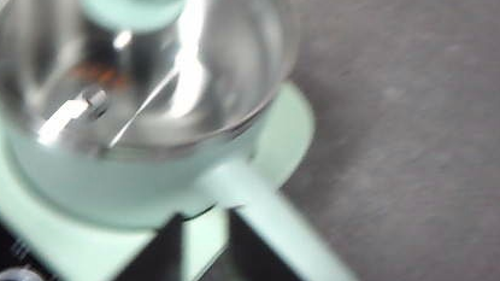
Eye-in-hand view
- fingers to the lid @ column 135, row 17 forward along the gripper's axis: 13 cm
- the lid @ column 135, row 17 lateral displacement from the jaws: Left 3 cm
